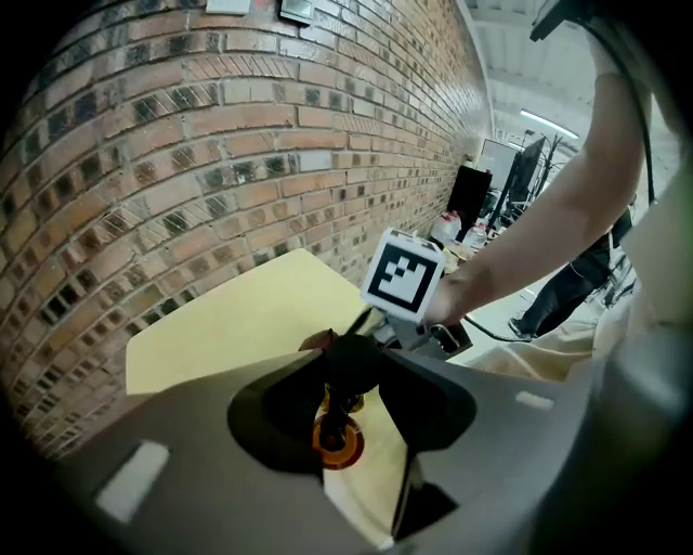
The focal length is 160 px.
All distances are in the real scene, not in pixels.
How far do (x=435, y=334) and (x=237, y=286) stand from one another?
0.451 m

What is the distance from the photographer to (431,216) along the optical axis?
153.8cm

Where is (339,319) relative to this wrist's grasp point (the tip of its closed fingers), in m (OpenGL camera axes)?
(-0.026, -0.045, -0.225)

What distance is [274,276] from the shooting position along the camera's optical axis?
42.2 centimetres

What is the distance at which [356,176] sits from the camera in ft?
1.843

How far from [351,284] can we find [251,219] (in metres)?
0.309

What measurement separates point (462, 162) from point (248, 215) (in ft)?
8.106

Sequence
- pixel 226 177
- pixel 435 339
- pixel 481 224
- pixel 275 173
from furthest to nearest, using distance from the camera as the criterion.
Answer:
pixel 481 224, pixel 275 173, pixel 226 177, pixel 435 339

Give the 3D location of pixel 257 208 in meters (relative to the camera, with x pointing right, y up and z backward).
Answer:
(-0.233, 0.163, -0.372)

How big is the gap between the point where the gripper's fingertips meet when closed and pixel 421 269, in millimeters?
85

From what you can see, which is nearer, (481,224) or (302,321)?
(302,321)

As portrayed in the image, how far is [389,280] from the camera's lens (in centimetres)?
14.5

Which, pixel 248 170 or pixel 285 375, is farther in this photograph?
pixel 248 170

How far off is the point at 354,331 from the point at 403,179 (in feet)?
2.882

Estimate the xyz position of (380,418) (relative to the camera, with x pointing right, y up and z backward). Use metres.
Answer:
(0.049, -0.223, -0.197)

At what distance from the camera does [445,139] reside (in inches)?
37.41

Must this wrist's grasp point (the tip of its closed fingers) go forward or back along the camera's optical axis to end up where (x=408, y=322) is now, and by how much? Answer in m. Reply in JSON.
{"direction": "forward", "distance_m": 0.036}

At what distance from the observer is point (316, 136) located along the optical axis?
37.2 centimetres

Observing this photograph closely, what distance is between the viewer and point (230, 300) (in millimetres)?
349

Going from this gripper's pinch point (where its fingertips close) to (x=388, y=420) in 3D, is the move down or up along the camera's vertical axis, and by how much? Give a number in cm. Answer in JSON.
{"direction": "down", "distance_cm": 17.2}

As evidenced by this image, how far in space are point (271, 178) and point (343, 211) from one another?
31.2 cm

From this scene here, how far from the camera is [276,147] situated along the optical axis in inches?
12.68

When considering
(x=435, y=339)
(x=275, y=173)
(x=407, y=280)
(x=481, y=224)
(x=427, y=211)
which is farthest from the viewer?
(x=481, y=224)

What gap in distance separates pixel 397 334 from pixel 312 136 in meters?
0.504

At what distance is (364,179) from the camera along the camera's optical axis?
0.600 m

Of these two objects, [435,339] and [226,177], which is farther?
[226,177]

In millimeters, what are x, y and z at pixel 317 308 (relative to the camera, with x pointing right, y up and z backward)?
(-67, -80, -353)
